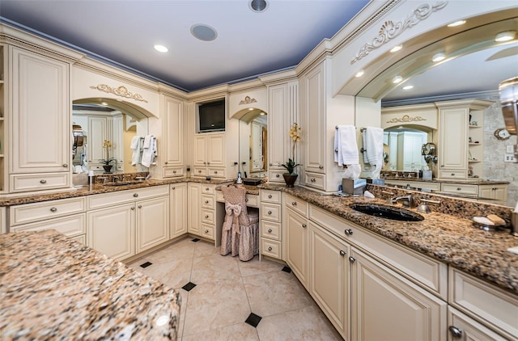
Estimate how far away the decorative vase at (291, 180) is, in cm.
233.3
